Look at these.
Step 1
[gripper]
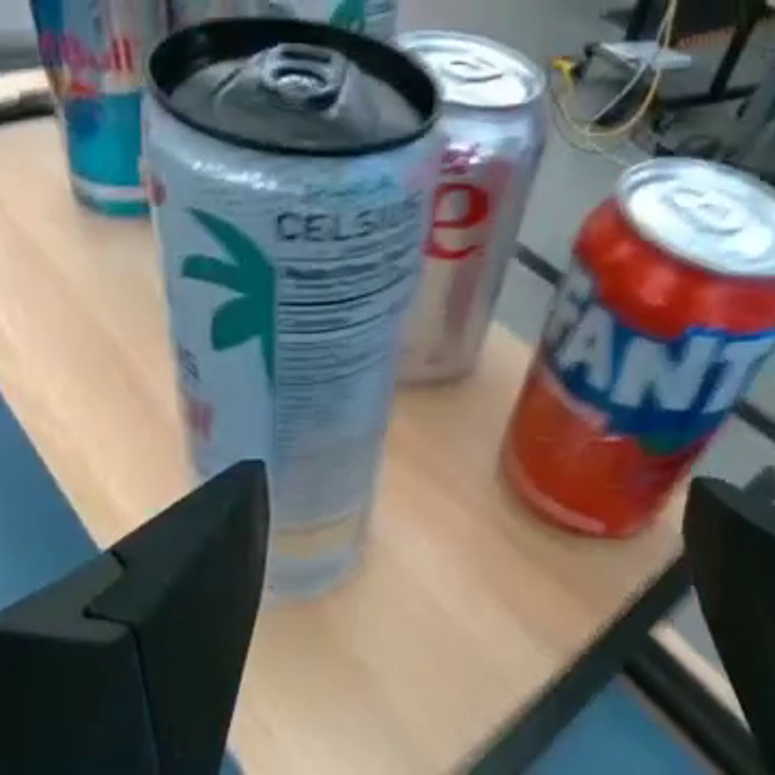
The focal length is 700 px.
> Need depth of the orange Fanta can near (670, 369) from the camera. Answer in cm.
approx. 18.6 centimeters
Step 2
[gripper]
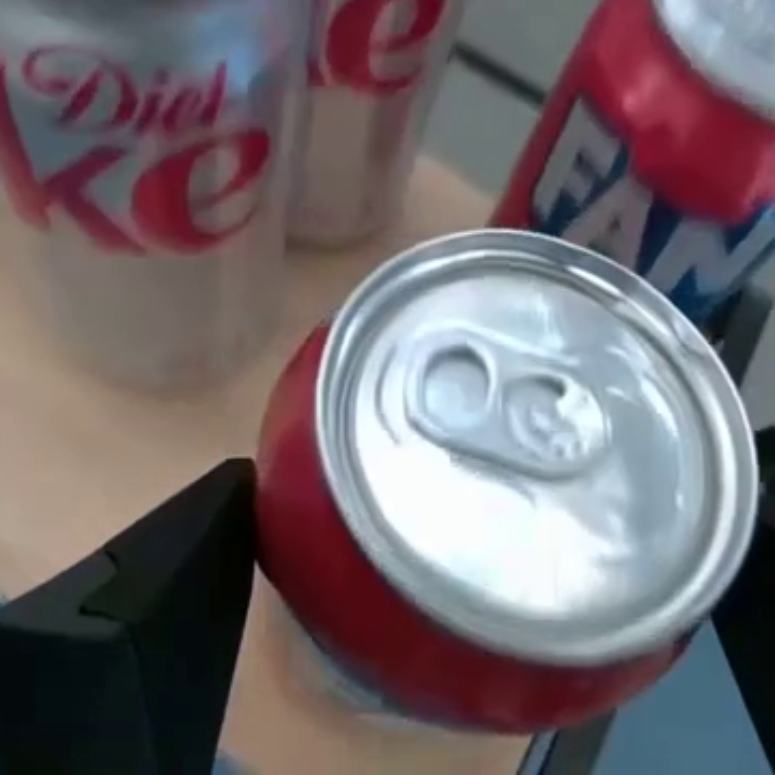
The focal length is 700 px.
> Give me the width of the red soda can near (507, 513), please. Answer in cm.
approx. 6.0 centimeters
